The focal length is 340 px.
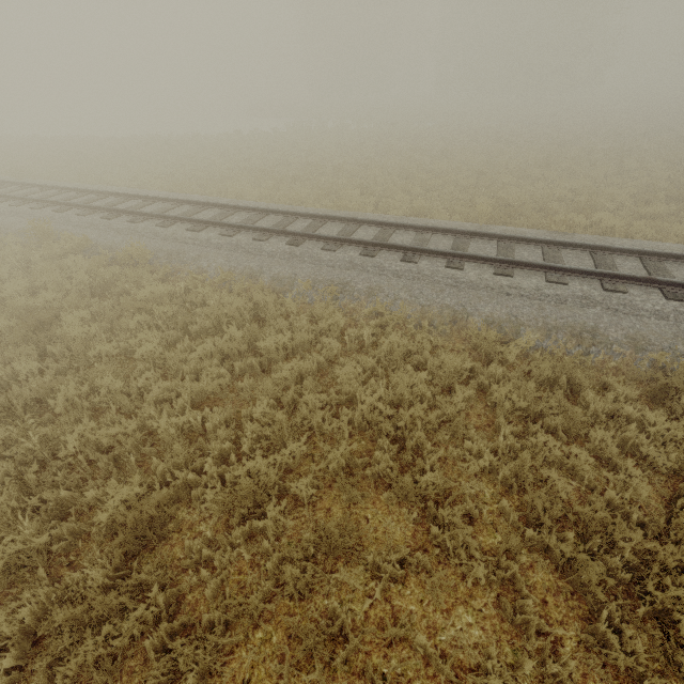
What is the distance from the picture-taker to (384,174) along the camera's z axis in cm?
1752

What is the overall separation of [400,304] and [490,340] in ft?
6.42

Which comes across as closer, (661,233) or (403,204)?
(661,233)

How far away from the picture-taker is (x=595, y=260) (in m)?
8.12

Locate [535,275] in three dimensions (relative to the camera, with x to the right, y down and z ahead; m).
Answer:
(4.38, -1.51, 7.73)

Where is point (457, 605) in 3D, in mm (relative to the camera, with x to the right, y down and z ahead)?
(1221, 2774, 3602)

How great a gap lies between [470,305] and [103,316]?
8.16 m

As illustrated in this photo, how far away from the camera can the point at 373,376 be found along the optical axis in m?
6.23

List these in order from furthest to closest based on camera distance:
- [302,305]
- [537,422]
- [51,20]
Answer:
[51,20] → [302,305] → [537,422]

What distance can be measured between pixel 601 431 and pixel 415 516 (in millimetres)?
2883

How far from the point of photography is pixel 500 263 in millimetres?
8031

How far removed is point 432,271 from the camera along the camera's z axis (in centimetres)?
803

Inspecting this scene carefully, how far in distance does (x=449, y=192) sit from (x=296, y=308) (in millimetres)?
9558

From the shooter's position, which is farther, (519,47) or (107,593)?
(519,47)

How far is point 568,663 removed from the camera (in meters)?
3.08

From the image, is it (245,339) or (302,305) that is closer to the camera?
(245,339)

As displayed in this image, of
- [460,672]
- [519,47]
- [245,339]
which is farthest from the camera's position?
[519,47]

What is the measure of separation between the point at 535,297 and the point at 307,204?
8933 millimetres

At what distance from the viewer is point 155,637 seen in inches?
127

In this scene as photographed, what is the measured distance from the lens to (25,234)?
33.4ft

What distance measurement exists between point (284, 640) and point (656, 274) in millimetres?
9638
